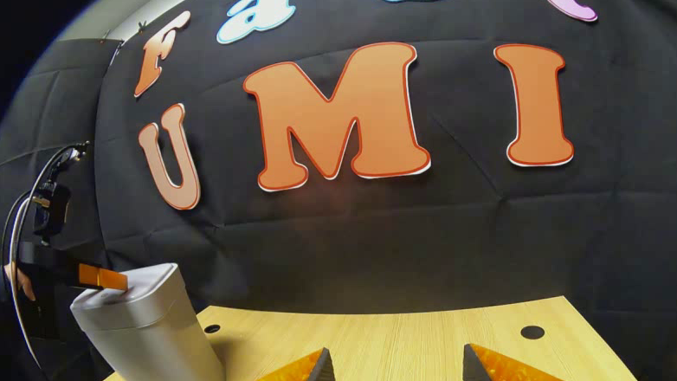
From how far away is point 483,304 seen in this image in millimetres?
536

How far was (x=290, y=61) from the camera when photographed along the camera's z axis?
55.0 cm

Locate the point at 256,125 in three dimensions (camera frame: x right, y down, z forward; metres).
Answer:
(-0.183, -0.166, 0.589)

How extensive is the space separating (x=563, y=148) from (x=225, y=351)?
890mm

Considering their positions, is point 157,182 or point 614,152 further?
point 157,182

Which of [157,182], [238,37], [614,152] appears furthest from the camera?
[157,182]

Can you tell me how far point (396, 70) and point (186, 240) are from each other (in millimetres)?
708

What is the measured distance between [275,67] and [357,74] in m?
0.185

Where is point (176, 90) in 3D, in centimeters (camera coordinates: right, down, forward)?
(-47.3, -33.9, 65.7)

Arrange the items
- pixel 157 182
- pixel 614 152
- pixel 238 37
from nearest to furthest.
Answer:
pixel 614 152, pixel 238 37, pixel 157 182

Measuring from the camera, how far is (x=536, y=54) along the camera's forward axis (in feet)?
1.339

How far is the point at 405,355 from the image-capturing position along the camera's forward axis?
431 millimetres

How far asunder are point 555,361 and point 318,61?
80.3 centimetres

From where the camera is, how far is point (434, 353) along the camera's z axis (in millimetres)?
417

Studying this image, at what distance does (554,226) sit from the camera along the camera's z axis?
0.458 meters

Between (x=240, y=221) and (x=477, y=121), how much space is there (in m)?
0.574

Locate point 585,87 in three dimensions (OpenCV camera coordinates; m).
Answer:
(0.503, -0.290, 0.387)

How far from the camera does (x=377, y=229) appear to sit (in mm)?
562

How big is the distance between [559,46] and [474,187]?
438 millimetres

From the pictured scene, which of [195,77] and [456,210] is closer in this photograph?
[456,210]

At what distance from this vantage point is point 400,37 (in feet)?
1.587

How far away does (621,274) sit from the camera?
1.329 ft

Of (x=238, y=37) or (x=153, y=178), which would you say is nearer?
(x=238, y=37)
